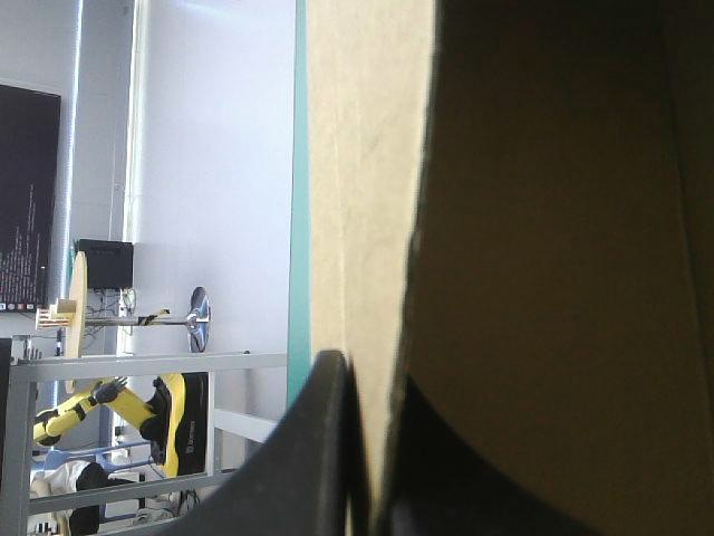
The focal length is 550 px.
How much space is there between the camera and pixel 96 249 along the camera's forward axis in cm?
395.5

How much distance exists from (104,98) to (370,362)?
4.580 meters

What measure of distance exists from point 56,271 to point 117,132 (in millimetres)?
1112

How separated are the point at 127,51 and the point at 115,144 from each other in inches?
29.63

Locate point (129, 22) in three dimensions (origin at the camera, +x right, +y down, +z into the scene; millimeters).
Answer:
(-1726, -1691, 4326)

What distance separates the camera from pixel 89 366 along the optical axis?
136.7cm

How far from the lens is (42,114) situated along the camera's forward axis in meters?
3.951

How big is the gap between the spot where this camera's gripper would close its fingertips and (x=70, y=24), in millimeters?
4779

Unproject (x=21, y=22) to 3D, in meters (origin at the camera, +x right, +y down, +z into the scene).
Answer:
(-2.334, -1.538, 3.934)

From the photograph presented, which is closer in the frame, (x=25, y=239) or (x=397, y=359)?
(x=397, y=359)

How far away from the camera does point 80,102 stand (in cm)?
404.8

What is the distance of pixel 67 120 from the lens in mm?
4020

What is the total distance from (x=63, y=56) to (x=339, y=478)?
4.695 metres

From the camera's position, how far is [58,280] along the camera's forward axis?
3.838 m

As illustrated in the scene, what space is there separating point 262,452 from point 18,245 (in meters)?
4.325

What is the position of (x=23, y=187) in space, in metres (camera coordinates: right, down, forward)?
(-2.264, -0.369, 3.845)

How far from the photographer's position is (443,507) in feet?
0.205

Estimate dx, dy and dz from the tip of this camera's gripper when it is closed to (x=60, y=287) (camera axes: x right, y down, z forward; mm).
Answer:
(-2013, 294, 3723)

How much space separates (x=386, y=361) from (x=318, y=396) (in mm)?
17

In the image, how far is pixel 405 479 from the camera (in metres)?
0.069

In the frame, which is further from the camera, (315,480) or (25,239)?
(25,239)

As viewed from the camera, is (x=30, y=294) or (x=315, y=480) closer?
(x=315, y=480)

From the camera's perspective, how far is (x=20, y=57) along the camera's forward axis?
3904mm

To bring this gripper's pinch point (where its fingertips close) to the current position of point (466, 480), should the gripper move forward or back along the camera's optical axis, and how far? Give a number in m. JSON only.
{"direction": "back", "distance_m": 0.052}
